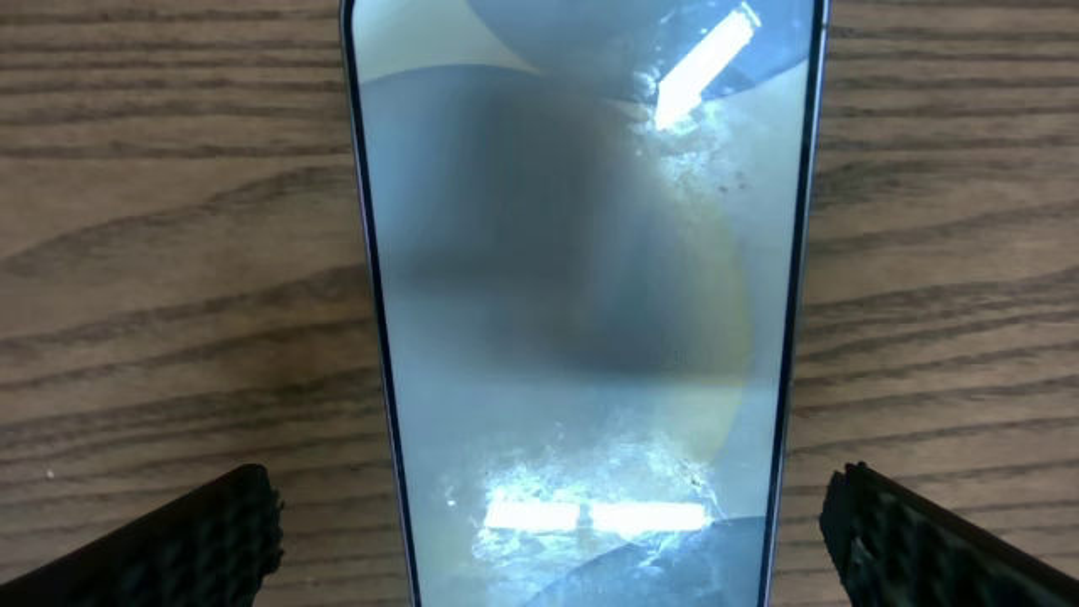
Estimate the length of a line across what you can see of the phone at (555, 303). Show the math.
Actual size ≈ 8.0 cm
Opposite edges: (376, 303), (796, 303)
Apparent size = 796 - 376 = 420 px
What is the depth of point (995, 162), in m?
0.096
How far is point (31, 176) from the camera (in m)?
0.101
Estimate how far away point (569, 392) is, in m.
0.107
